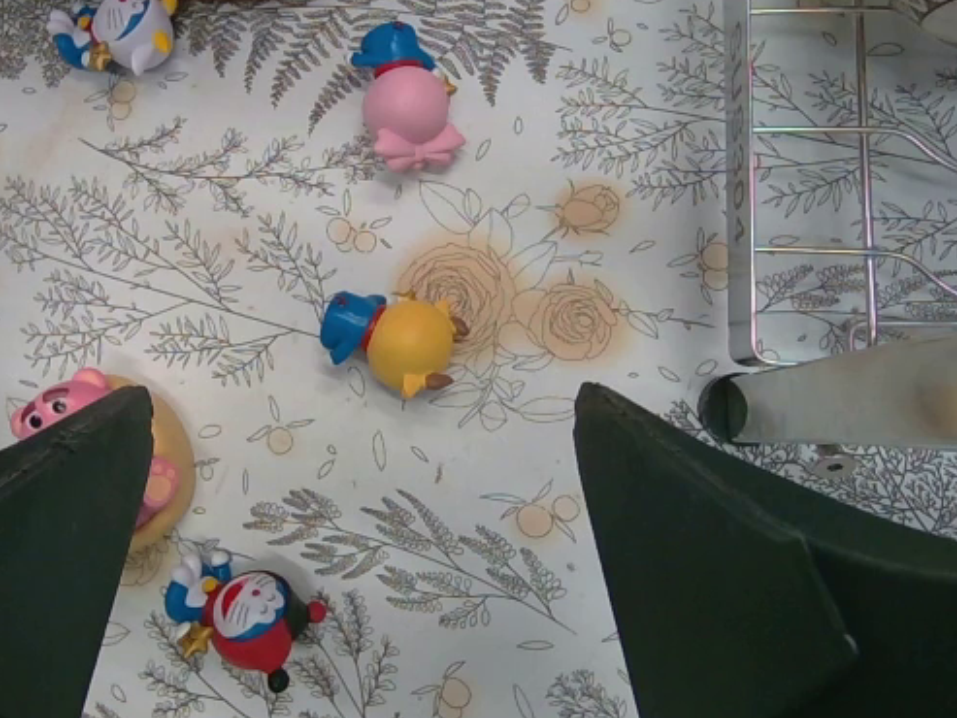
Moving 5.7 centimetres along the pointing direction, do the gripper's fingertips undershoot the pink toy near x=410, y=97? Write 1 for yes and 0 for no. 1
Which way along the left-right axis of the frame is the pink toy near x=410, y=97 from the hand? right
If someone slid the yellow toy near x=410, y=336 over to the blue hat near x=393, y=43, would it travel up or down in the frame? up
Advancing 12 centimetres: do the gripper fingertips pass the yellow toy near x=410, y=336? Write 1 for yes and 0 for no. 1
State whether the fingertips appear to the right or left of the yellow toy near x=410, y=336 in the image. left
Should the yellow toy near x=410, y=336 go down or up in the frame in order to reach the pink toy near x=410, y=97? up
